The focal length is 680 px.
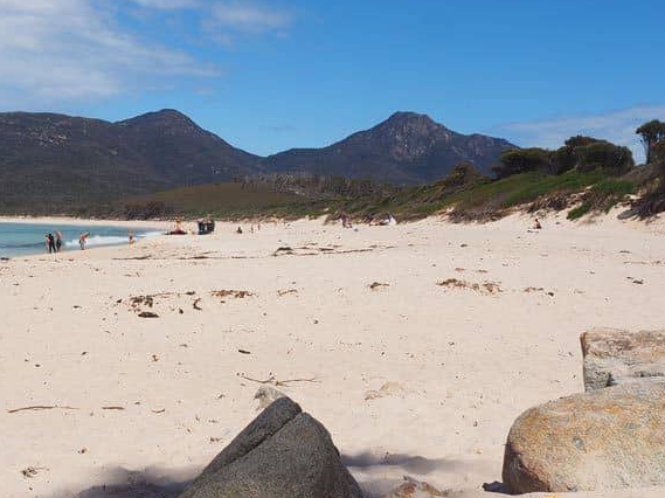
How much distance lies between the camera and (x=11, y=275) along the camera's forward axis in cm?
2105

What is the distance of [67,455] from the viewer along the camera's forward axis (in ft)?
19.4

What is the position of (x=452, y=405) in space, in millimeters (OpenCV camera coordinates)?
(1206, 1621, 7601)

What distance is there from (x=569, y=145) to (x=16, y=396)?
53114mm

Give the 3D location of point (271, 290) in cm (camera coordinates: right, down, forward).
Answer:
(-146, 96, 1591)

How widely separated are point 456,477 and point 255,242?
36533 millimetres

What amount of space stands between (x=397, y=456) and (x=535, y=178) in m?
46.1

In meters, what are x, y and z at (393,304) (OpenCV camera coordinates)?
(1.11, 1.07, 13.81)

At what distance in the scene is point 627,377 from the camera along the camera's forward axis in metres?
6.02

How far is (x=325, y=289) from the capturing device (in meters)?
15.8

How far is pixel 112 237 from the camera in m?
64.2

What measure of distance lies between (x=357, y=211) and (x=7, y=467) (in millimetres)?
59917

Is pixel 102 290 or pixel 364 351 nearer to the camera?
pixel 364 351

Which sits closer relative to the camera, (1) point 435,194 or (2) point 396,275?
(2) point 396,275

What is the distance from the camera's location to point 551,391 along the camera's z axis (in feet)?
27.0

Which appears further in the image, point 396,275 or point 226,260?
point 226,260

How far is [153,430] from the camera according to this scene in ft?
22.0

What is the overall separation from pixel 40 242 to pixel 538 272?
48.4 metres

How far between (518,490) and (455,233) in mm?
33033

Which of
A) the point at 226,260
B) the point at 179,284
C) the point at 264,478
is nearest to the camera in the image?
the point at 264,478

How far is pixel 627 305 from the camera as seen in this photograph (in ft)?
45.3

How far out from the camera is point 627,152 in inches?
1981

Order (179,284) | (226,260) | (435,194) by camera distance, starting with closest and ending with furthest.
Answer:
1. (179,284)
2. (226,260)
3. (435,194)
